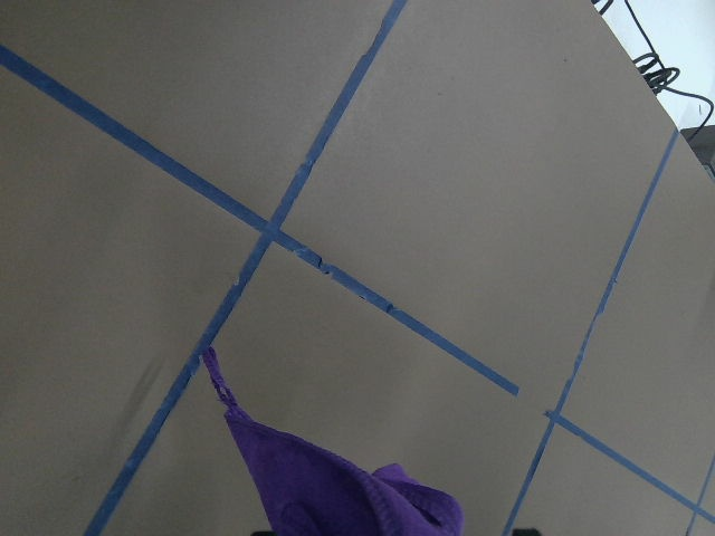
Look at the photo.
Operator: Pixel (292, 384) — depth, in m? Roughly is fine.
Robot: About 0.41 m.
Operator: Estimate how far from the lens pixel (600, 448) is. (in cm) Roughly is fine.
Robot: It's 63 cm away.
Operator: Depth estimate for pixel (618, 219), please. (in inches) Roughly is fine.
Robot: That's 24 in.
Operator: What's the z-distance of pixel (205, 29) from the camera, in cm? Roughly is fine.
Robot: It's about 35 cm away.
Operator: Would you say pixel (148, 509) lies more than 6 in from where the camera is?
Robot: Yes
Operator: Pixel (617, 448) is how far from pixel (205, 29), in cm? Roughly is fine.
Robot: roughly 65 cm
